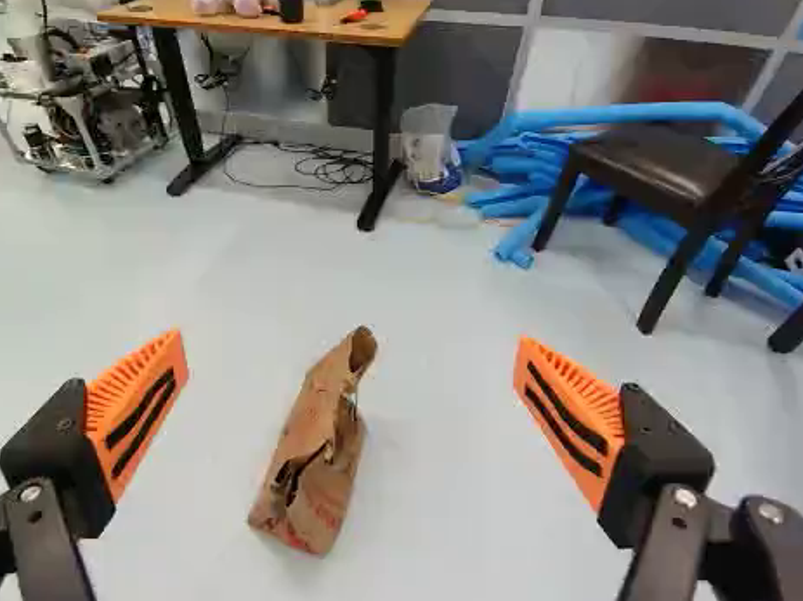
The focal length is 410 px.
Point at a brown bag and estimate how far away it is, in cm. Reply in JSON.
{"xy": [300, 508], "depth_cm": 69.8}
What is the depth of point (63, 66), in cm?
158.8
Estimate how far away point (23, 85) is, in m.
1.551
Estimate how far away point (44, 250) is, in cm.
153.3
